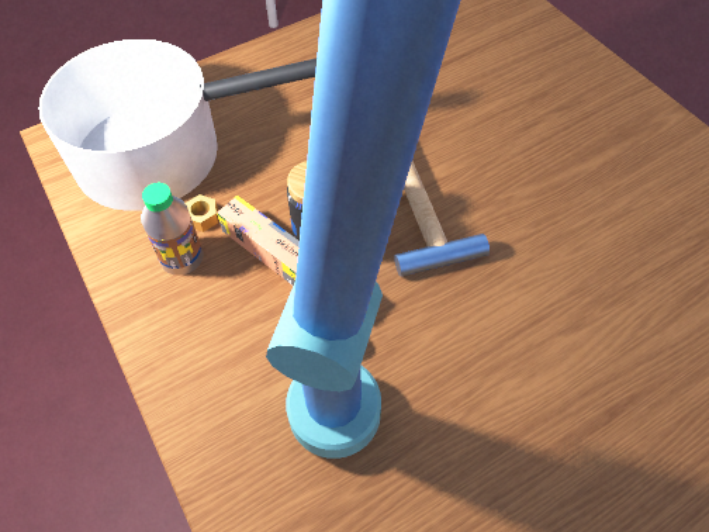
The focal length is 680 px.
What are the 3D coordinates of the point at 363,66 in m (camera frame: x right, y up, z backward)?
(0.004, 0.082, -0.273)

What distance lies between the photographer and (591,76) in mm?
985

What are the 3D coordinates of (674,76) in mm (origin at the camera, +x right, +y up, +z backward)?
(924, 547, -1927)

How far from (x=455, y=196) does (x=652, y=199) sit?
0.250 meters

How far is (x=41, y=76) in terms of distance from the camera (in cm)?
196.3

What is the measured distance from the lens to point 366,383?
702 millimetres

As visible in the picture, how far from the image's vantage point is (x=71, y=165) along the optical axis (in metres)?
0.819

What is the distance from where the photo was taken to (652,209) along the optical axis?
85.6cm

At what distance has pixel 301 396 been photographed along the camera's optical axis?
0.696 m

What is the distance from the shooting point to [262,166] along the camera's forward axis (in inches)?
35.49

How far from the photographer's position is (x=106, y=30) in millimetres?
2073

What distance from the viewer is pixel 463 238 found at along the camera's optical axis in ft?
2.655

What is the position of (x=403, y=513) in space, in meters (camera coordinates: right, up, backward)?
(0.046, -0.235, -0.671)

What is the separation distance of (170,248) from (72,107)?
0.281 meters
